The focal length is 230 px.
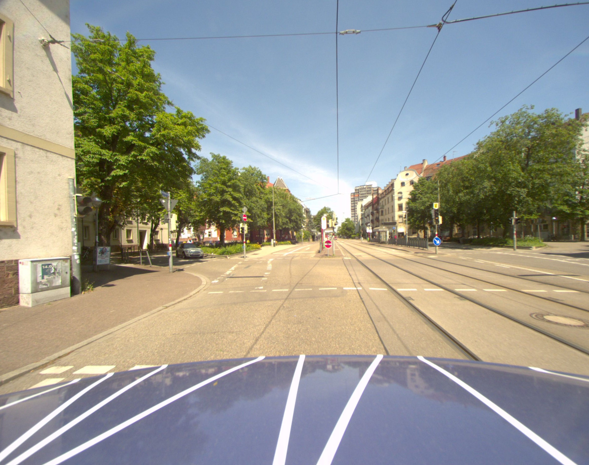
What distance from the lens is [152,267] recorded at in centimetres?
1482

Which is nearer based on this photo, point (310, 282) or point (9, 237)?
point (9, 237)

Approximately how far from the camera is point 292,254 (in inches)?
919

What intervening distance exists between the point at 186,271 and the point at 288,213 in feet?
134

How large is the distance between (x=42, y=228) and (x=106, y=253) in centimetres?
659

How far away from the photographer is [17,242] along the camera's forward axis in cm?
565

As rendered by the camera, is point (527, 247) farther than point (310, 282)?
Yes

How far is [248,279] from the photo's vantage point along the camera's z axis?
10.1 m

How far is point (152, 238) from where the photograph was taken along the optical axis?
36.9 meters

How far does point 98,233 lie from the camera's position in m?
14.6

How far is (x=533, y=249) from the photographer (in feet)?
60.4

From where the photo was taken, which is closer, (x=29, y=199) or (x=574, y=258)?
(x=29, y=199)

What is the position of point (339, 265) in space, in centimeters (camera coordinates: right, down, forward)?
(265, 192, 1317)

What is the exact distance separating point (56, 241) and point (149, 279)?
4528mm

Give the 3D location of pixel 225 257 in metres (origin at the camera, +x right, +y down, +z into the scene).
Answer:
(-6.14, 2.27, 20.65)

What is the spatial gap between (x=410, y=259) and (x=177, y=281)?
47.0 feet

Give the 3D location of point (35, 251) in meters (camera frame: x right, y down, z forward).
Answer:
(-6.45, 0.49, 5.97)

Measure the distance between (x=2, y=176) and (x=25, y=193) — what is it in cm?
52

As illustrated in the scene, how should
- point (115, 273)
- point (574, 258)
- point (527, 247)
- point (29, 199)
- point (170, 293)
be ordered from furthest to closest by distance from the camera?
1. point (527, 247)
2. point (574, 258)
3. point (115, 273)
4. point (170, 293)
5. point (29, 199)

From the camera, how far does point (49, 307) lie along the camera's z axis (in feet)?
19.1

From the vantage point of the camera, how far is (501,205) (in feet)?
68.5

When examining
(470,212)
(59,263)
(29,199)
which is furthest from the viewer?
(470,212)

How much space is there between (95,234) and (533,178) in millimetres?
34250
